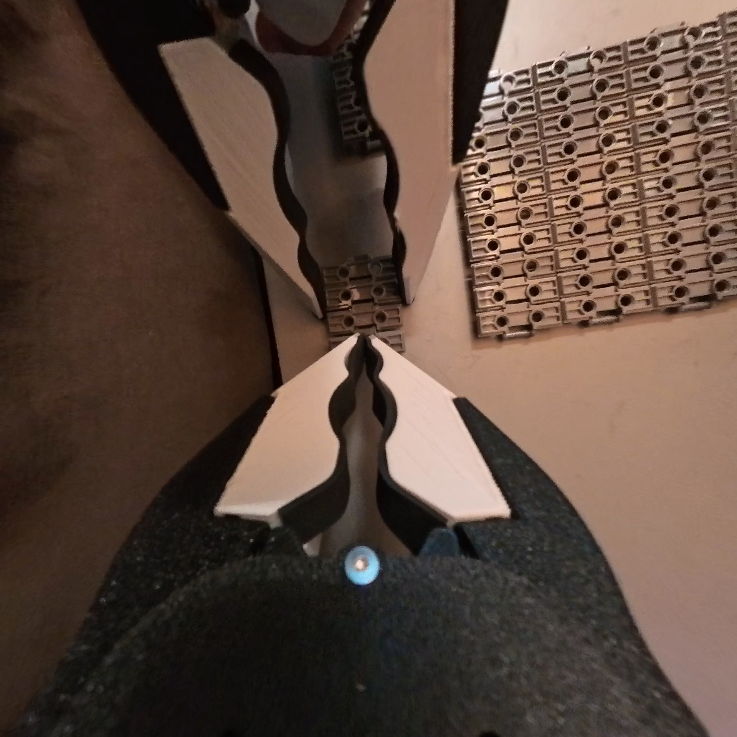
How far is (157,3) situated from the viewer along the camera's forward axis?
0.07 m

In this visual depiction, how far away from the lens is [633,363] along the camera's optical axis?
148 millimetres

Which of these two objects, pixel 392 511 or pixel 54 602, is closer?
pixel 392 511

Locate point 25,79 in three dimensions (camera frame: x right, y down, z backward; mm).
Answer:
(-136, -115, -123)

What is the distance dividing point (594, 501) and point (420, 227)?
154mm

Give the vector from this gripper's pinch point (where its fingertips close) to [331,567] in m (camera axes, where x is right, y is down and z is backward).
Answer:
(-0.006, 0.048, 0.101)

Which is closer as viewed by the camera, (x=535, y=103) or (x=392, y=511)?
(x=392, y=511)

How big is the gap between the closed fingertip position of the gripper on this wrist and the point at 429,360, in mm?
34

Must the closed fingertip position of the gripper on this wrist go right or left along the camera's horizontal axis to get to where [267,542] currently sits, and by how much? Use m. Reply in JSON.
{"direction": "left", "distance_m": 0.019}

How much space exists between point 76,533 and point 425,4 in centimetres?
20.1

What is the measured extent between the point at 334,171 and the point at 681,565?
0.26 metres

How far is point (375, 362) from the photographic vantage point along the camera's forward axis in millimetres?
120

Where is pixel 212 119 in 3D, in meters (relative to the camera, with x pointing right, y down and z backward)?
(-0.044, -0.070, -0.088)

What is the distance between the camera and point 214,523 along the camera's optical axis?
62mm

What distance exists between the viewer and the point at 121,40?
0.245 feet

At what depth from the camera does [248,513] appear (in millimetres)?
64

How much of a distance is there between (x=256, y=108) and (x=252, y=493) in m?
0.10

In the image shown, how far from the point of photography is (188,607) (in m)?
0.05

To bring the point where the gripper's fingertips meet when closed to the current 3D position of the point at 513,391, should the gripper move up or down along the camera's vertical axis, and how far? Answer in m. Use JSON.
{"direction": "down", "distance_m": 0.026}

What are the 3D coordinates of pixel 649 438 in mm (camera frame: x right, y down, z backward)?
(135, 34, -148)

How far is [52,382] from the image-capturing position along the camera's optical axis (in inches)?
4.58

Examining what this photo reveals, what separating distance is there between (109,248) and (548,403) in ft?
0.70

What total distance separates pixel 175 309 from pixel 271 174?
84 millimetres

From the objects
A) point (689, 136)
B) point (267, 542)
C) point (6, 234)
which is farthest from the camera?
point (689, 136)

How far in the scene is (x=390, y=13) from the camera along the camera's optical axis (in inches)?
2.93

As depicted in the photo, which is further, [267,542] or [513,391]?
[513,391]

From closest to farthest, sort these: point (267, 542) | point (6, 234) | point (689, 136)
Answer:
1. point (267, 542)
2. point (6, 234)
3. point (689, 136)
